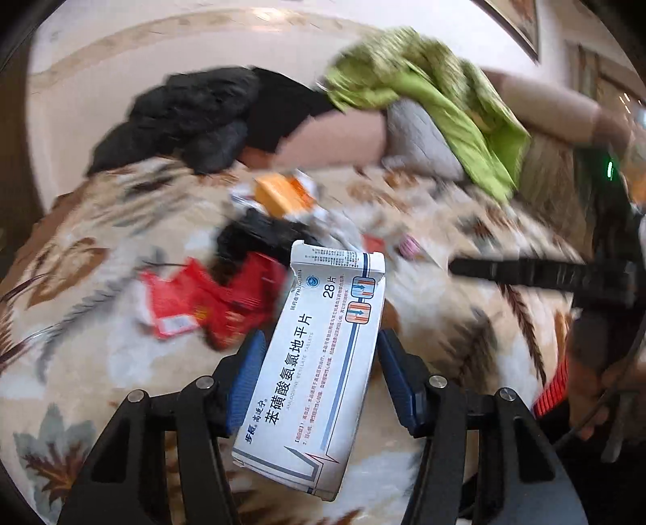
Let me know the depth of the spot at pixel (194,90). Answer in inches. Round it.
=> 18 inches
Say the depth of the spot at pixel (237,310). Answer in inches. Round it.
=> 8 inches
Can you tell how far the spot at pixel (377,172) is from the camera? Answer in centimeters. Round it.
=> 65 centimeters
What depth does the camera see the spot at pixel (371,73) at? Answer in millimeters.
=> 605 millimeters
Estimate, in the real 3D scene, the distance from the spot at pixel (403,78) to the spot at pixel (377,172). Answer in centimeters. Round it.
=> 41 centimeters
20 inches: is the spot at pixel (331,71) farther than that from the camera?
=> yes
